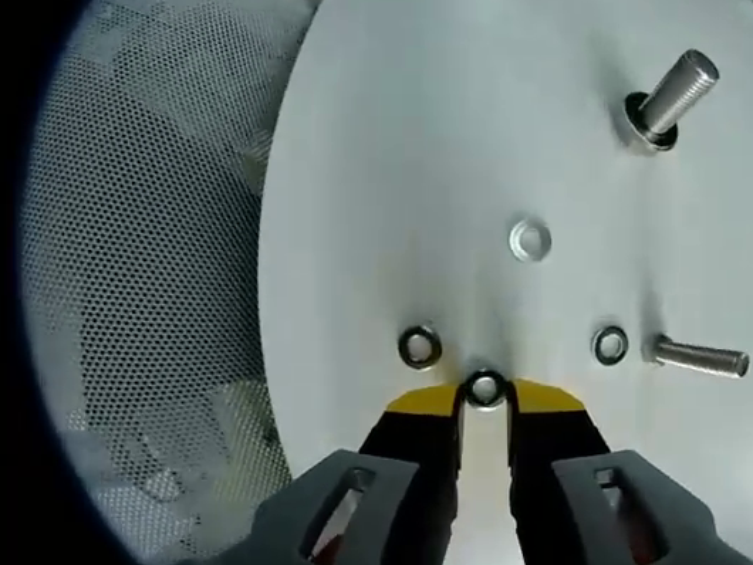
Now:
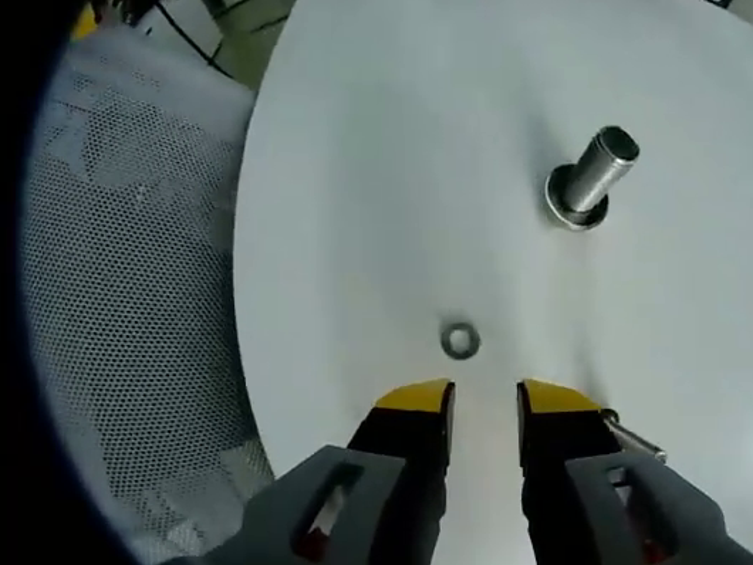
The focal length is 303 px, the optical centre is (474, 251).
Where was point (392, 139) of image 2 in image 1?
[468, 48]
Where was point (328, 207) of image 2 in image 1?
[394, 98]
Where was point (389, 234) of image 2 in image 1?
[461, 127]
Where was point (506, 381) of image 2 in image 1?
[574, 294]
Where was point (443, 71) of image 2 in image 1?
[518, 4]
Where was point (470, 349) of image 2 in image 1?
[540, 250]
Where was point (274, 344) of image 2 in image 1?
[304, 236]
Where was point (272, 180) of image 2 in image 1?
[329, 74]
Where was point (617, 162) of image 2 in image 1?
[702, 78]
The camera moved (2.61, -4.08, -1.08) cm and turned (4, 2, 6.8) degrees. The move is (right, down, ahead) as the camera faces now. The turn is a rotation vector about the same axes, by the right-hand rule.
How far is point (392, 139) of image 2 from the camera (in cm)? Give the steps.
In image 1: (468, 48)
Lens distortion: too large to triangulate
Estimated depth ~ 16.7 cm
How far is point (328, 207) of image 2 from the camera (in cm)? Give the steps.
In image 1: (394, 98)
Lens distortion: too large to triangulate
Estimated depth ~ 15.6 cm
